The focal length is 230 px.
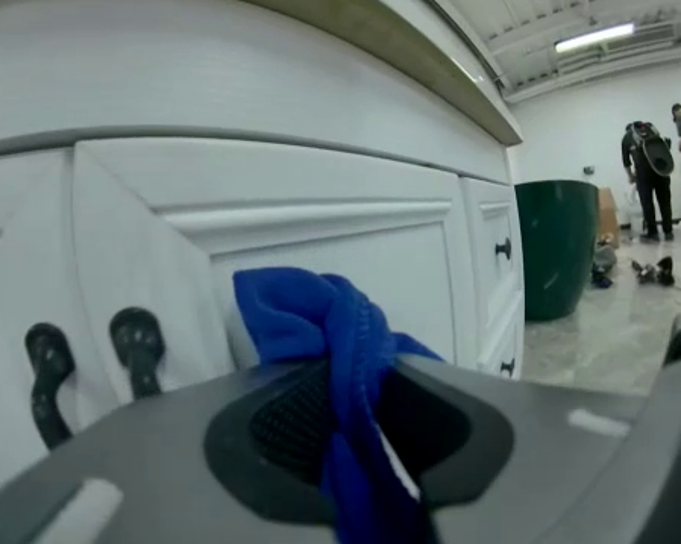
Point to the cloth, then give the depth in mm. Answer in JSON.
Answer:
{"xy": [311, 315], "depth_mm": 99}

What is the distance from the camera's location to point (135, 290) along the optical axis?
6.7 cm

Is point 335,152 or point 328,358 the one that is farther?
point 335,152

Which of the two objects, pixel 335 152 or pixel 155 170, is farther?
pixel 335 152

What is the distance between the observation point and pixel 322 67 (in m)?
0.107

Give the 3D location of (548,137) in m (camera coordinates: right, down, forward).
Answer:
(3.433, -2.090, 2.518)

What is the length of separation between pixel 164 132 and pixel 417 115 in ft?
0.642

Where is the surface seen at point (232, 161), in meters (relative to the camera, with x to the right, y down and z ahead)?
(-0.046, -0.046, 0.084)

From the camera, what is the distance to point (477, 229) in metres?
0.234

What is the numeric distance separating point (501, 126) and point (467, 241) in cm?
26.8

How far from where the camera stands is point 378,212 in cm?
14.0

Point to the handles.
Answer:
(46, 350)

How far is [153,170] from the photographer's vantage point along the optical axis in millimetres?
66

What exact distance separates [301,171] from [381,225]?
0.212 ft

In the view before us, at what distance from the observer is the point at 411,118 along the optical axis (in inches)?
6.48

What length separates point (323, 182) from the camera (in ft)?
0.371

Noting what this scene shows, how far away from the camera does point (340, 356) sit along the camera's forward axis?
0.092m

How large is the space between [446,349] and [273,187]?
213 millimetres

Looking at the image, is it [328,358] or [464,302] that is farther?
[464,302]
